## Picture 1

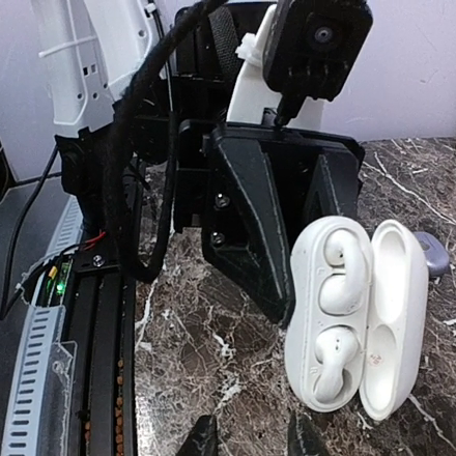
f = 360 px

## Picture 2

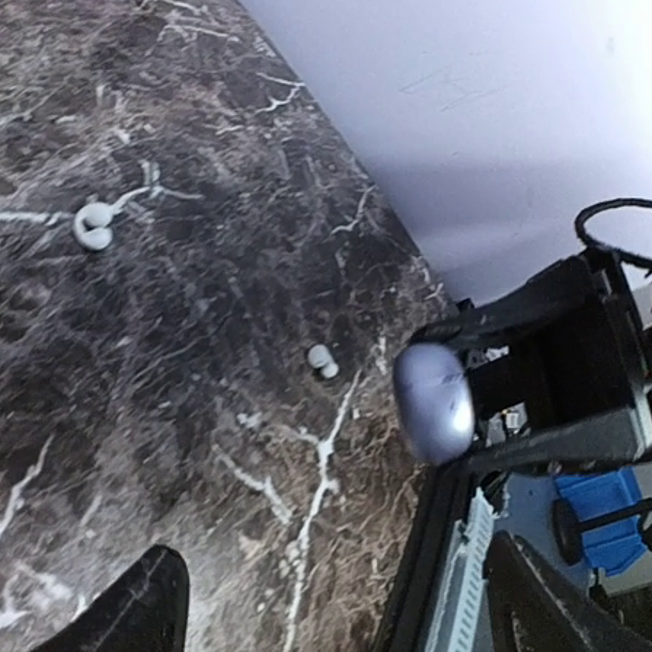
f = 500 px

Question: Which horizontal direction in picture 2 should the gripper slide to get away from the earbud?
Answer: Right.

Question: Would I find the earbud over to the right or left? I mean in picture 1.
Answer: Right.

